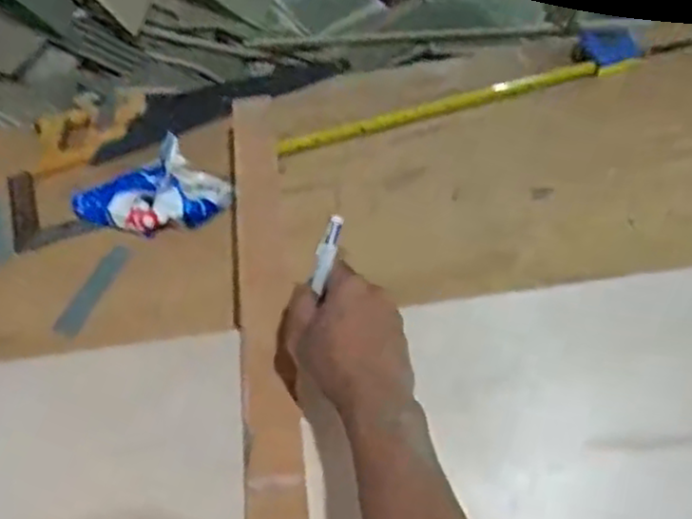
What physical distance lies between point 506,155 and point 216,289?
360 mm

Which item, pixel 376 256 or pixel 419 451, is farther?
pixel 376 256

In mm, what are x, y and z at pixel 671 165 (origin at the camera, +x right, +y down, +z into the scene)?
(360, -104, 809)

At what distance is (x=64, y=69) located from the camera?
7.631 ft

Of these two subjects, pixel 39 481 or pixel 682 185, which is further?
pixel 682 185

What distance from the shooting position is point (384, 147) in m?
0.838

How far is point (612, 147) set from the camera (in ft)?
2.757

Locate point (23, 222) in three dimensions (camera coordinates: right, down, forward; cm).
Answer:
(-35.8, -4.1, 81.2)

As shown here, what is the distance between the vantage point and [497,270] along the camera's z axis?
71.8cm

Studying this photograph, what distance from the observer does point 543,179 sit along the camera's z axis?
0.812 m

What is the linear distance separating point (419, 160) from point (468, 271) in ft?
0.566

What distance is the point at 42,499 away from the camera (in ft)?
1.832

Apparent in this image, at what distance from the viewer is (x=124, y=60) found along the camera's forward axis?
93.75 inches

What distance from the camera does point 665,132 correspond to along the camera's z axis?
857mm

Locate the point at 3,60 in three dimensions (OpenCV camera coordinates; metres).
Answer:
(-1.059, -0.615, 2.260)

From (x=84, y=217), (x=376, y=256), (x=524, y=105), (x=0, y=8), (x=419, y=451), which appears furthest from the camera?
(x=0, y=8)

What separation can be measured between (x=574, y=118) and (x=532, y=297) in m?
0.331

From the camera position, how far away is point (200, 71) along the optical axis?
2.497m

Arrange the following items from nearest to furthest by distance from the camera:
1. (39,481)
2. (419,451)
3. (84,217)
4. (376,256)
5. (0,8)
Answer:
(419,451)
(39,481)
(376,256)
(84,217)
(0,8)

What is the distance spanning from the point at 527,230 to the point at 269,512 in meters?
0.401

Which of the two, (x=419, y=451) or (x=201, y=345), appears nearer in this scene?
(x=419, y=451)

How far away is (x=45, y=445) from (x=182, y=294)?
0.221 m

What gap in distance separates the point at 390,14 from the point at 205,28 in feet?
2.030
